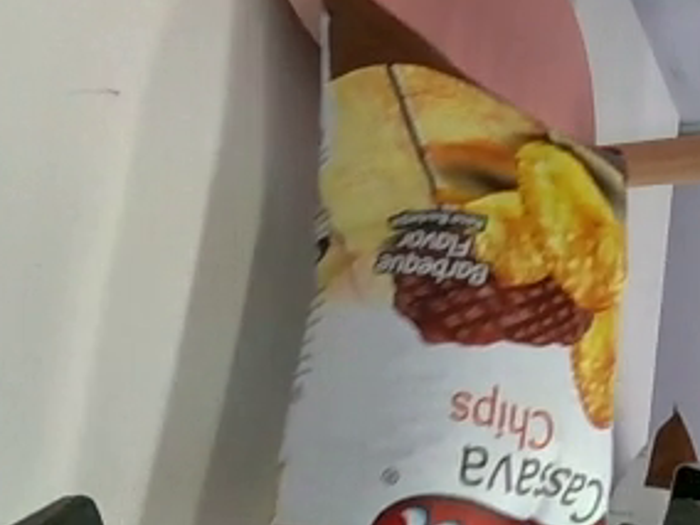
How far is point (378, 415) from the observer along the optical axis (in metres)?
0.322

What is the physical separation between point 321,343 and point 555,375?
0.087 metres

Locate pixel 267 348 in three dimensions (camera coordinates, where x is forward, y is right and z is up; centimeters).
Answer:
(39.9, -3.4, -3.6)

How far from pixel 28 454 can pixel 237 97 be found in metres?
0.166

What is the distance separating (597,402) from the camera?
0.360 metres

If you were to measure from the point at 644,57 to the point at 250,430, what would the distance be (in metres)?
0.662

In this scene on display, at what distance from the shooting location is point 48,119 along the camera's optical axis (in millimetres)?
311

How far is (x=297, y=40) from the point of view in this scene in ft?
1.402

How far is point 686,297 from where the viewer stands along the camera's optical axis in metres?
1.026

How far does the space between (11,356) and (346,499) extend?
0.113 meters

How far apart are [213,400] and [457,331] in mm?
100

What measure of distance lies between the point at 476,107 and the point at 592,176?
0.055 m

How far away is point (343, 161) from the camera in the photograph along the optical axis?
0.362 meters

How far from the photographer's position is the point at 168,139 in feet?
1.167

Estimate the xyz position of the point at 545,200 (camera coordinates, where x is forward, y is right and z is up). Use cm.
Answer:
(36.6, 7.4, 2.3)

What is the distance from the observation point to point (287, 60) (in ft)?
1.382

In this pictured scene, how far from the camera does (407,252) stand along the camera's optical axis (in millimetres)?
344

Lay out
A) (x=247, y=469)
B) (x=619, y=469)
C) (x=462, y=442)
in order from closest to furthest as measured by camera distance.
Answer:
(x=462, y=442) → (x=247, y=469) → (x=619, y=469)

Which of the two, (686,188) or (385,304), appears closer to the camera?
(385,304)

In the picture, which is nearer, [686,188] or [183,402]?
[183,402]

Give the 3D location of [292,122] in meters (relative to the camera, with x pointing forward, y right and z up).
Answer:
(0.423, -0.024, 0.059)

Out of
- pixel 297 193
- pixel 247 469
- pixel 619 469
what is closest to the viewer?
pixel 247 469
